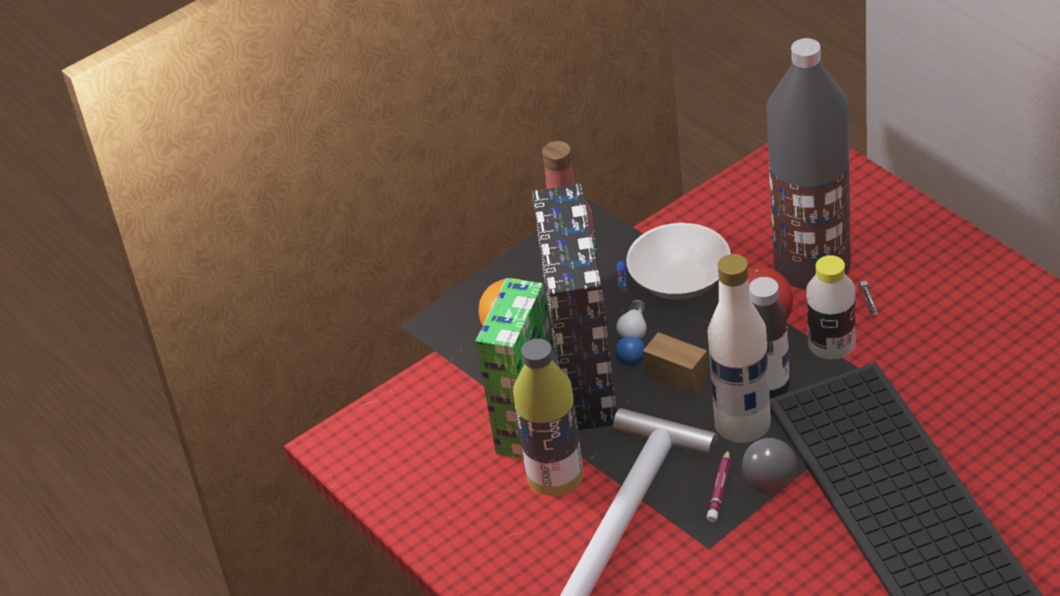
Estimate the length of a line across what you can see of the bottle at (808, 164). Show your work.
Actual size ~ 8.6 cm
Endpoints: (769, 165), (849, 163)
Size in pixels = sqrt((849 - 769)**2 + (165 - 163)**2) = 80 px
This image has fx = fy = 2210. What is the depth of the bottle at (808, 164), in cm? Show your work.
Depth = focal length * actual size / size in pixels = 2210 * 8.6 / 80 = 237.6 cm
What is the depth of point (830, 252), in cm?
247.6
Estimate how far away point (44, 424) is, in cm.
369.1
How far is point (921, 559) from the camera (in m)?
2.191
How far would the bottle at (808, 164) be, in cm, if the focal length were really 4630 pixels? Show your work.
Depth = focal length * actual size / size in pixels = 4630 * 8.6 / 80 = 497.7 cm
